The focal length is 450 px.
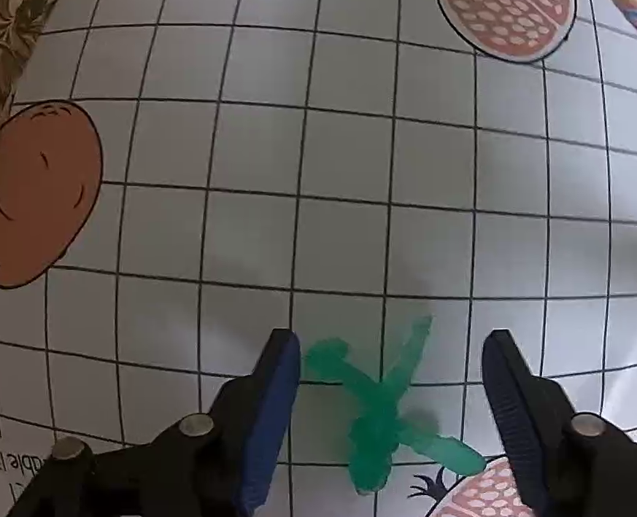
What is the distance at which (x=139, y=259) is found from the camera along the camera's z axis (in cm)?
13.8

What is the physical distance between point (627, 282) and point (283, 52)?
0.510 feet

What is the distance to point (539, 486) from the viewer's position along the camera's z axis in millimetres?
66

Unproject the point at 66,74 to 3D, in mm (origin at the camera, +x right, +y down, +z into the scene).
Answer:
(-96, -65, 138)

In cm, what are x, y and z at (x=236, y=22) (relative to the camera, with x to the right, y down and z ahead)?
(-3.1, -8.2, 14.0)

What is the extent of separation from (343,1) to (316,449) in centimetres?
15.5

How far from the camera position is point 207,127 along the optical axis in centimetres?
13.9

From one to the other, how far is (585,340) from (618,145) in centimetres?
7.9

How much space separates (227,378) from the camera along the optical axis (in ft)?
0.455

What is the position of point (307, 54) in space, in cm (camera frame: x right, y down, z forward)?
(-0.5, -6.9, 14.1)

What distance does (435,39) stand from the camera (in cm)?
14.3

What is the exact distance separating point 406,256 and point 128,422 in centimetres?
11.1

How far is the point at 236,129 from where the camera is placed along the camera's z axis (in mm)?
140

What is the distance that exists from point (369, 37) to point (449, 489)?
164mm

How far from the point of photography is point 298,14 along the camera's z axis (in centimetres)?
14.1

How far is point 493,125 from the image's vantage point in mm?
143

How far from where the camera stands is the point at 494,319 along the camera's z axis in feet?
0.466
